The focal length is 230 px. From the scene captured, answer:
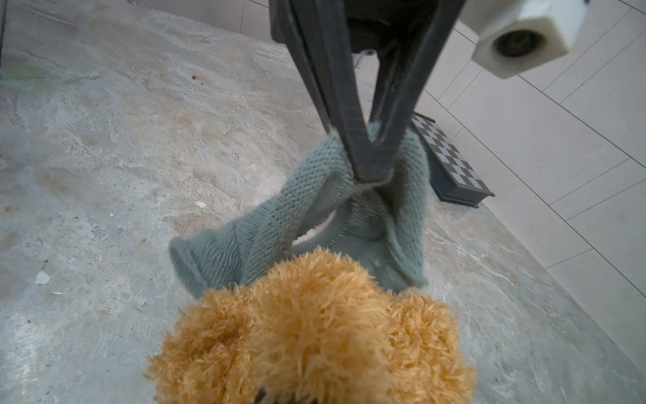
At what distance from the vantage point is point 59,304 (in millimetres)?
142

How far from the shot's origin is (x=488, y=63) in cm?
12.9

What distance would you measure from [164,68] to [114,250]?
27.2cm

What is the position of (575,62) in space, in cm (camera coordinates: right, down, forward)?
(47.9, -26.3, 41.4)

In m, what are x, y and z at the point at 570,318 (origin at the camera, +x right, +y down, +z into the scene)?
(0.448, 0.162, 0.391)

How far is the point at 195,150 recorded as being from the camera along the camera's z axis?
0.845 ft

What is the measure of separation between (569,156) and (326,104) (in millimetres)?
602

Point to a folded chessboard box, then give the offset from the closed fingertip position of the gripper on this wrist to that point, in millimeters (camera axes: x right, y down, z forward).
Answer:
(451,164), offset (289, -152, 372)

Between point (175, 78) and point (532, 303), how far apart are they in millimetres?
635

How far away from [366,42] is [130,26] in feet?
1.417

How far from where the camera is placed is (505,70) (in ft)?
0.424

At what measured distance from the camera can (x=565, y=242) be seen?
18.02 inches

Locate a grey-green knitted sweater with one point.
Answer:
[273,241]

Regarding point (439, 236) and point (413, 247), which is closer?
point (413, 247)

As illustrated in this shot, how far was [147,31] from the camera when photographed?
0.355 metres

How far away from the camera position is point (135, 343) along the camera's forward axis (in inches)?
5.75

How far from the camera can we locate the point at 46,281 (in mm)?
145

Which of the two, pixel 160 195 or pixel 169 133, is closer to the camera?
pixel 160 195
